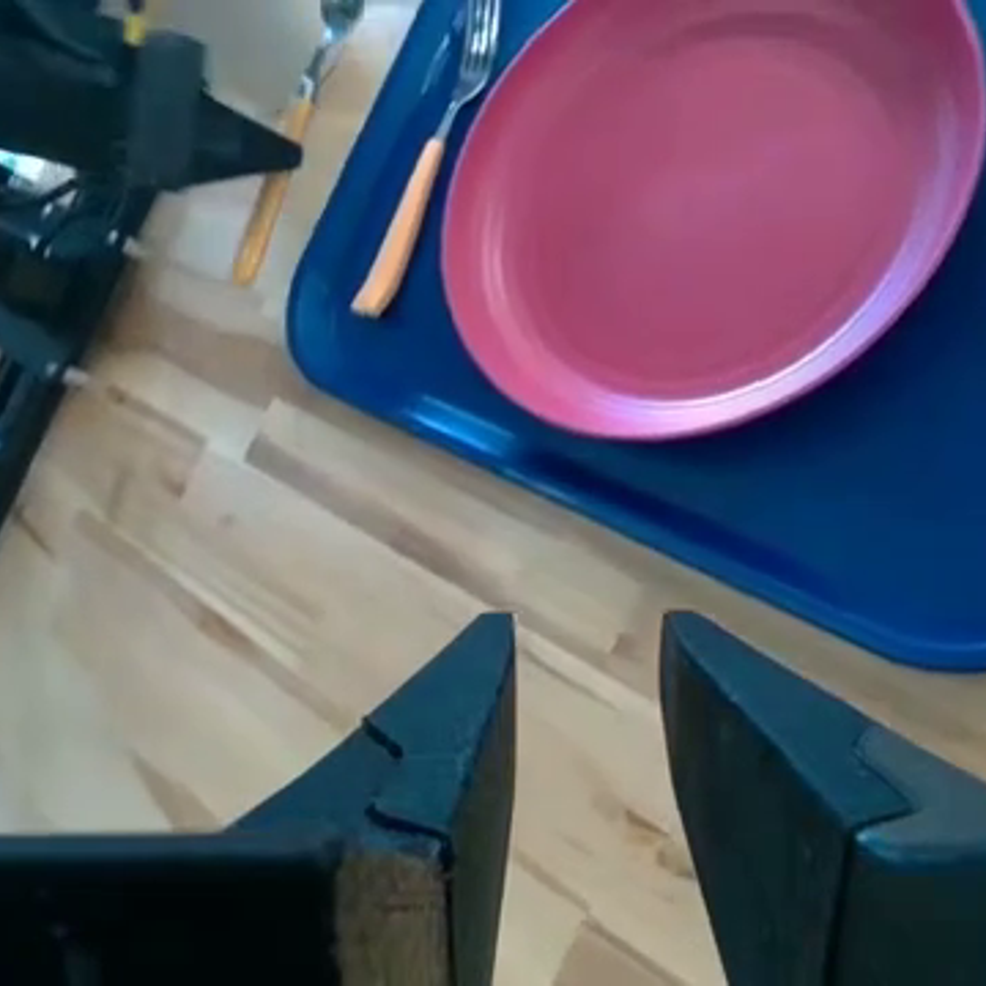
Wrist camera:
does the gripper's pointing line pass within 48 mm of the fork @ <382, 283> No
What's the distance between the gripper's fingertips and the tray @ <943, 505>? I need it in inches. 11.1
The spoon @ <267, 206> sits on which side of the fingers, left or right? left
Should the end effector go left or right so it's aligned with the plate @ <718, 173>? right
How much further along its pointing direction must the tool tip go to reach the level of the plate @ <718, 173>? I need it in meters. 0.348
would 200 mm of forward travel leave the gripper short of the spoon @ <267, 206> Yes
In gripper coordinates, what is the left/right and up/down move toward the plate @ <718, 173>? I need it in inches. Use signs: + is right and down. 3.4, -2.0
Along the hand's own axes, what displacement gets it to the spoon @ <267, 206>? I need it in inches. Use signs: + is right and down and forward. -5.3, -1.4, 14.5
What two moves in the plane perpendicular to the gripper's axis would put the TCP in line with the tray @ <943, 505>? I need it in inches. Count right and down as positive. 6.1, 2.7
